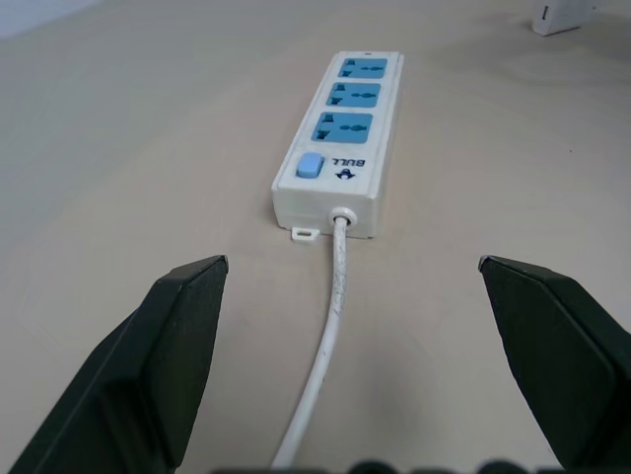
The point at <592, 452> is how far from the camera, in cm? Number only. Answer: 6.3
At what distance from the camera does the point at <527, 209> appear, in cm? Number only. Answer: 21.8
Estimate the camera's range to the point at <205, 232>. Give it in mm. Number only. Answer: 228
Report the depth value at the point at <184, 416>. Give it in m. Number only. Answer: 0.072
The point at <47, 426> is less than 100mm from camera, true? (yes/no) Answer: Yes
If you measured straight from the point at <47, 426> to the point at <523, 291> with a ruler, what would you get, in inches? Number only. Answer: 3.5
